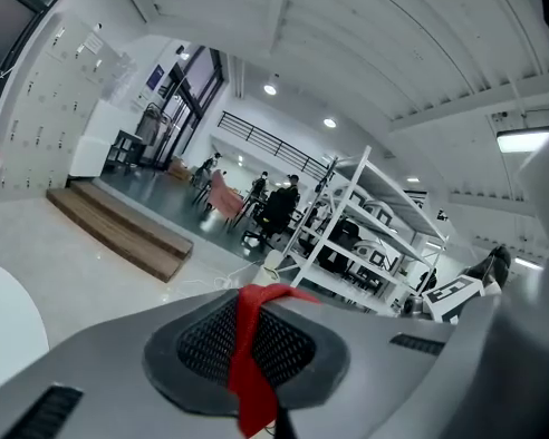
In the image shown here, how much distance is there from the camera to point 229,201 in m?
2.531

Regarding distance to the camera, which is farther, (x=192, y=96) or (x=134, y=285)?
(x=192, y=96)

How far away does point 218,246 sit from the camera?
1906 millimetres

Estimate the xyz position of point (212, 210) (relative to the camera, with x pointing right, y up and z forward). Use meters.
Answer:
(-1.308, 0.197, 3.387)

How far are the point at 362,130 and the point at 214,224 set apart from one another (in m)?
6.455

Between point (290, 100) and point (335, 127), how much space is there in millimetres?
2000

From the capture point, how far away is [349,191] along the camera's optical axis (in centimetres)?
146.7

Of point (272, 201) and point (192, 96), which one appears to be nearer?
point (272, 201)

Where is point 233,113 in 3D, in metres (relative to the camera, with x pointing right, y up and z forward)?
(-1.476, 4.277, 5.825)

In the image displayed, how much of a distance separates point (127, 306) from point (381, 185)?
2.490 m

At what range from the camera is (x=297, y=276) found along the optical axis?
63.36 inches

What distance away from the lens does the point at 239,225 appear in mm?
3399

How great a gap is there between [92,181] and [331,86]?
3371mm

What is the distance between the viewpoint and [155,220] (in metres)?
1.682

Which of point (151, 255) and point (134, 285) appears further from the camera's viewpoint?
point (151, 255)

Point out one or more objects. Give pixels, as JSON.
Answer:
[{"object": "narrow red strip", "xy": [251, 383]}]

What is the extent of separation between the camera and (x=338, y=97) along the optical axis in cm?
180.6

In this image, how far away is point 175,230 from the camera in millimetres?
1755
